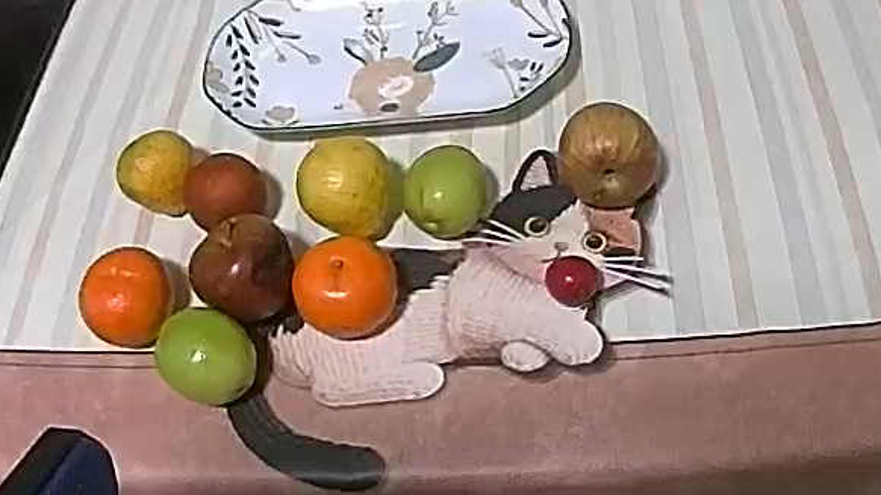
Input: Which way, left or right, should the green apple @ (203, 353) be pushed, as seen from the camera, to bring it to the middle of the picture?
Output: Right
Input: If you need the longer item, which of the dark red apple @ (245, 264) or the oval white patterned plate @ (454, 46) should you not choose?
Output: The dark red apple
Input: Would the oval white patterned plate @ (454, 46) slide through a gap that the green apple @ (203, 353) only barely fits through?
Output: No
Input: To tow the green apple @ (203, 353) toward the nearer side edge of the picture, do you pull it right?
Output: No
